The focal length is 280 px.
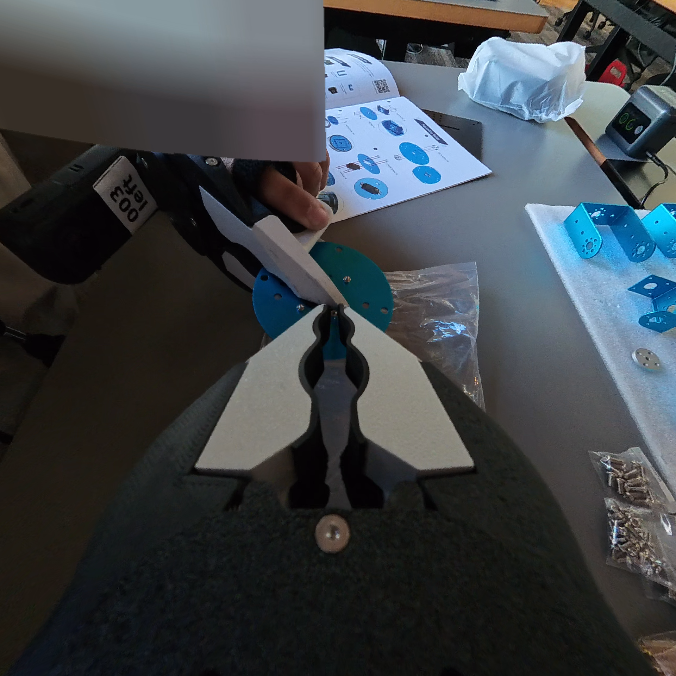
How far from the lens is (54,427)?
0.609 ft

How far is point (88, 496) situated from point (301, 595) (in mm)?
199

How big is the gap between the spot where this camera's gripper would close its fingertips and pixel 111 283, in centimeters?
21.4

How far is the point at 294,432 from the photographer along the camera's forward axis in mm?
72

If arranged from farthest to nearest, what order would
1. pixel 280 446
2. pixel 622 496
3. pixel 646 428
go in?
pixel 646 428
pixel 622 496
pixel 280 446

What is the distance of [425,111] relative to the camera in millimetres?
432

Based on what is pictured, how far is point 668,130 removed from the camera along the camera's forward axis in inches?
15.15

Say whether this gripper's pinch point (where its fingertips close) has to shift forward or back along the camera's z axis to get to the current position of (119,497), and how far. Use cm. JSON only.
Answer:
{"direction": "back", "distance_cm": 9.4}

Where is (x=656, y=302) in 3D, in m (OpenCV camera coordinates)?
(0.305, -0.034, 0.272)

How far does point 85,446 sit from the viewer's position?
0.595 ft

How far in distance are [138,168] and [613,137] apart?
0.640 metres

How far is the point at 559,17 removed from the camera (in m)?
3.259

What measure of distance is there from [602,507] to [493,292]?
0.179 metres

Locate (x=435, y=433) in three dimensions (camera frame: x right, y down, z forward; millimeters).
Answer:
(25, 24, 72)

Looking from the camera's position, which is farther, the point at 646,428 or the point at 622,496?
the point at 646,428

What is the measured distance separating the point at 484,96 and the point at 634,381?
46.9 centimetres

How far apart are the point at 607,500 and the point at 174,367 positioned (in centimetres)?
31.5

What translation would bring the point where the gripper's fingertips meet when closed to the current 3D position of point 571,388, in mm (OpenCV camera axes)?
(190, 56, 77)

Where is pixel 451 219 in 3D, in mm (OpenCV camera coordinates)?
(127, -133, 319)

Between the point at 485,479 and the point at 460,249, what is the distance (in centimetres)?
28.2

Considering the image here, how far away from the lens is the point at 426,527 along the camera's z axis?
1.98 inches

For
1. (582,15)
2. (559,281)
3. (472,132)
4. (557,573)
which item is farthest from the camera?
(582,15)

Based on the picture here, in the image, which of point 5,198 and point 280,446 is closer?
point 280,446

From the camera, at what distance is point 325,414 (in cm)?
20.4

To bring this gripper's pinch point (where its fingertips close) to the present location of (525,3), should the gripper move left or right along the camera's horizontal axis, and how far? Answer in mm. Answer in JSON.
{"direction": "right", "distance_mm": 525}

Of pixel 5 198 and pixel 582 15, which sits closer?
pixel 5 198

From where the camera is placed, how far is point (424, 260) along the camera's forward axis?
0.936ft
